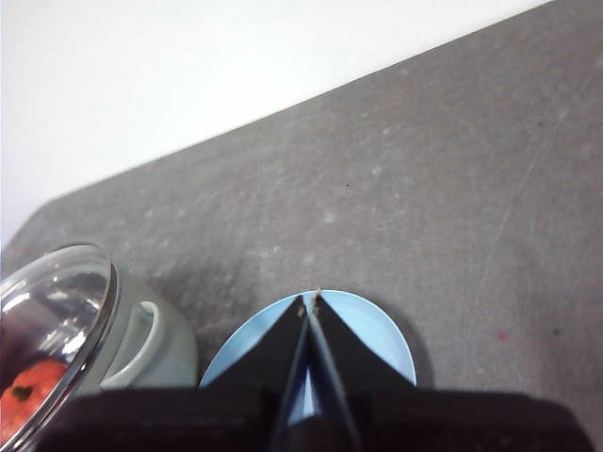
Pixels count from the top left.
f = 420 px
[request] In a left-right flipped copy of this image, is the lid located at [51, 321] to the right or left of the gripper?
[reply] Right
[request] Is more or less of the pumpkin located at [26, 395] found on the photo's left half than on its right half?
[reply] More
[request] For a narrow frame that holds only half the photo, left or right, which half should go in so the lid located at [51, 321] is included?
[reply] Left
[request] In a coordinate system for this image where y increases upward, would the lid located at [51, 321] get a higher y value than the pumpkin located at [26, 395]?
[reply] Yes
